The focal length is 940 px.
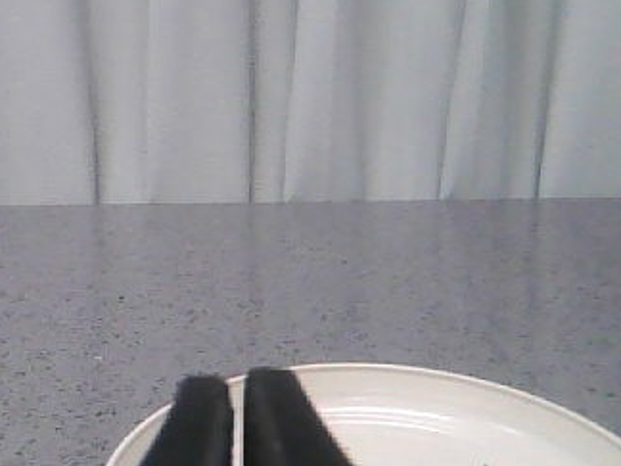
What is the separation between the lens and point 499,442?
0.394m

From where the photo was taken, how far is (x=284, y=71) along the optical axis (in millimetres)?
774

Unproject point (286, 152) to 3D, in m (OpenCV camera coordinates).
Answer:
(-0.020, -0.067, 0.785)

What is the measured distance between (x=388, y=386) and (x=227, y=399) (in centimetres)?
31.9

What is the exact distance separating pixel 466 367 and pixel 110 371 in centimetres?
18.1

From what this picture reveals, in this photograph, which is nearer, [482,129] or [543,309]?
[543,309]

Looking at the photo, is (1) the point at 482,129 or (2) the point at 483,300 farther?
(1) the point at 482,129

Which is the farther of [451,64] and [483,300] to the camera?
[451,64]

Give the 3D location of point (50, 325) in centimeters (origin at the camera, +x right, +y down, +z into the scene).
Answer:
(-14.8, 5.3, 53.6)

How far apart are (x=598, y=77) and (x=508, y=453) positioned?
48.1cm

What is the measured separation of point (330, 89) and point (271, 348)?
31.4 centimetres

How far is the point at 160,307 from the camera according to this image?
1.845ft

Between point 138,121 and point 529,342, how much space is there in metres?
0.387

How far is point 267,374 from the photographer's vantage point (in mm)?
114

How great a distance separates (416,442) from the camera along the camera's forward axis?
0.399 m

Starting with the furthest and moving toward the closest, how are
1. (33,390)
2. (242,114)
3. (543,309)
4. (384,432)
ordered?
1. (242,114)
2. (543,309)
3. (33,390)
4. (384,432)

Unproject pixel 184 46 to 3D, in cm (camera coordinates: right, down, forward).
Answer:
(-10.0, -14.9, 74.6)

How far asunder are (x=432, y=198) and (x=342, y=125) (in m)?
0.101

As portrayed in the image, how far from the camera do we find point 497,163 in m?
0.808

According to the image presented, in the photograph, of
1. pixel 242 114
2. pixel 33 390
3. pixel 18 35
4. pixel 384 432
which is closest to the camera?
pixel 384 432

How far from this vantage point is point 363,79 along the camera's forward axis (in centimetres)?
78.0

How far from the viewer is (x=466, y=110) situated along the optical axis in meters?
0.782

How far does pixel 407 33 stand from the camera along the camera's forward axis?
0.775 metres
